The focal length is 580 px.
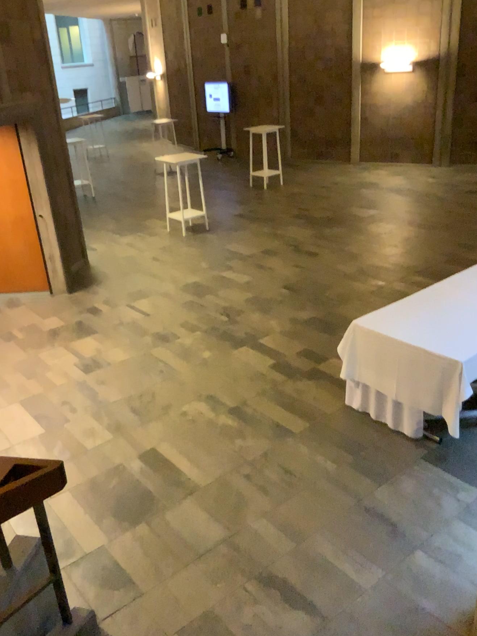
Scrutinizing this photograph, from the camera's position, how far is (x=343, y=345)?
441 cm

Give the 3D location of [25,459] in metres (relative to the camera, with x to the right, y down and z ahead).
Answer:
(-0.95, 0.64, 2.59)

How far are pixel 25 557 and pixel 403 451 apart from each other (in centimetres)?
250

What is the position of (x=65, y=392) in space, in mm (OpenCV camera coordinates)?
(-1476, 635, 4955)

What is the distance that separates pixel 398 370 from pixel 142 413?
6.53 feet

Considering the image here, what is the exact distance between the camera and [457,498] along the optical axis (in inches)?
139

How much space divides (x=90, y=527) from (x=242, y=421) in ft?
4.58

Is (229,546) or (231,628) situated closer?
(231,628)

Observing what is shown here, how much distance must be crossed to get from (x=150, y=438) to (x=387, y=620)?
6.88ft

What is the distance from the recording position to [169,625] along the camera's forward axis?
9.40 ft

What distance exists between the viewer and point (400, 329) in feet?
13.4

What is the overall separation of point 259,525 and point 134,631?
0.93m

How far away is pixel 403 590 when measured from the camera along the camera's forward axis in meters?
2.98

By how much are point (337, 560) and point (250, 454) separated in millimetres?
1063

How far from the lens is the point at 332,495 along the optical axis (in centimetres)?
364

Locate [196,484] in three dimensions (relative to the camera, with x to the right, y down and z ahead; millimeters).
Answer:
(-275, 1093, 3808)

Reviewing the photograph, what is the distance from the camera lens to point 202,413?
4.55m

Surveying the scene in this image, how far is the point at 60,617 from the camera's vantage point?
8.90 feet

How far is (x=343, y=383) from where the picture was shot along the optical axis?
4579 mm
